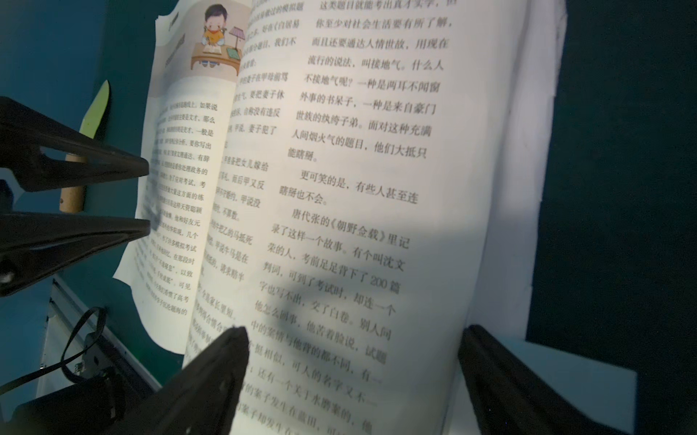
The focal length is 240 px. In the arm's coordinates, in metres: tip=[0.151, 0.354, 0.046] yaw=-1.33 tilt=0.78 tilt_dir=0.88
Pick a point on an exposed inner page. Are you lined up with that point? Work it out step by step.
Exposed inner page: at (199, 46)
Where the gripper would land if lowered vertically: (362, 338)
Gap right in the picture ~ -0.130 m
Gap up in the picture ~ 0.173 m
Picture right, in the arm's axes = (cos(yaw), sin(yaw)) = (cos(-1.33), sin(-1.33)) = (0.238, -0.971)
Picture up, in the arm's axes = (-sin(yaw), cos(yaw)) = (0.971, 0.238)
Move = gap right * picture right + gap up * picture up = -0.130 * (0.238, -0.971) + 0.173 * (0.971, 0.238) = (0.137, 0.167) m
New position = tip + move = (0.151, 0.354) + (0.137, 0.167) = (0.288, 0.521) m
Distance to move = sqrt(0.137**2 + 0.167**2) = 0.216 m
Lined up (within 0.02 m)? 0.216 >= 0.02, so no
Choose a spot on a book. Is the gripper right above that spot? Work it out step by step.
Book: at (316, 189)
Where the gripper would land if lowered vertically: (362, 338)
Gap right in the picture ~ -0.018 m
Gap up in the picture ~ 0.060 m
Picture right, in the arm's axes = (cos(yaw), sin(yaw)) = (cos(-1.33), sin(-1.33)) = (0.238, -0.971)
Picture up, in the arm's axes = (-sin(yaw), cos(yaw)) = (0.971, 0.238)
Move = gap right * picture right + gap up * picture up = -0.018 * (0.238, -0.971) + 0.060 * (0.971, 0.238) = (0.054, 0.032) m
New position = tip + move = (0.151, 0.354) + (0.054, 0.032) = (0.205, 0.386) m
Distance to move = sqrt(0.054**2 + 0.032**2) = 0.063 m
Lined up (within 0.02 m)? 0.063 >= 0.02, so no
